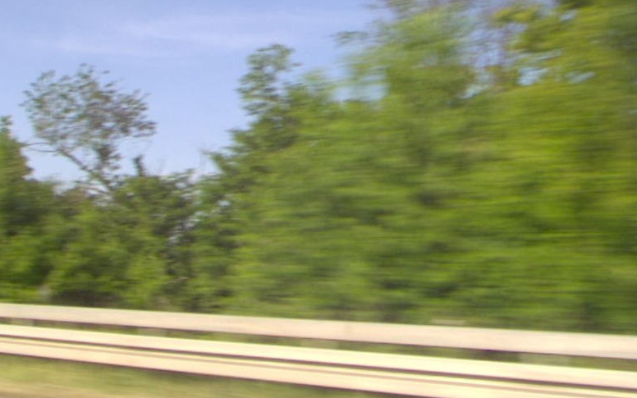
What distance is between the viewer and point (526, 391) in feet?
19.6

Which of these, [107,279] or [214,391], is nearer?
[214,391]

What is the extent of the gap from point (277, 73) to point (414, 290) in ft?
61.7

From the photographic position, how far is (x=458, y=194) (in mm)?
10281

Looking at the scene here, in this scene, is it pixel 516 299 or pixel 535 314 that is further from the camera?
pixel 516 299

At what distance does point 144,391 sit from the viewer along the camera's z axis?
777 centimetres

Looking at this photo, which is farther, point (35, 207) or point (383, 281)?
point (35, 207)

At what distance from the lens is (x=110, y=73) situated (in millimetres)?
35703

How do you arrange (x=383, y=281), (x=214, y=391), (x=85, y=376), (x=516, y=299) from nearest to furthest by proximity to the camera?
(x=214, y=391) < (x=85, y=376) < (x=516, y=299) < (x=383, y=281)

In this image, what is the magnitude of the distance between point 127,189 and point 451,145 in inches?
915

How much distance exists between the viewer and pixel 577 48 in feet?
31.5

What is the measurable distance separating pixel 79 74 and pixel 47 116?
3.29 metres

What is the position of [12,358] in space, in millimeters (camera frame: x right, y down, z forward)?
(-3475, 1738, 8972)

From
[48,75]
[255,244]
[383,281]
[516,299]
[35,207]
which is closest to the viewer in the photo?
[516,299]

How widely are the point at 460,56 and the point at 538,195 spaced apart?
2378mm

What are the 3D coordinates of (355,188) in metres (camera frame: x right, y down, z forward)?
(0.49, -0.13, 10.86)

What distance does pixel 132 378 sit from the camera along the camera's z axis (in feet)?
26.2

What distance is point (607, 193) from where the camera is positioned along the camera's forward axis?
9040mm

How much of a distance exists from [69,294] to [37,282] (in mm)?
960

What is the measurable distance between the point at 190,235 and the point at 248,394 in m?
24.0

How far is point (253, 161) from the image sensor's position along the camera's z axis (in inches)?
988

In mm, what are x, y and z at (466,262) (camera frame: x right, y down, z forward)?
(1759, 727, 9632)

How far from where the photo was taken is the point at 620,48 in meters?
11.0
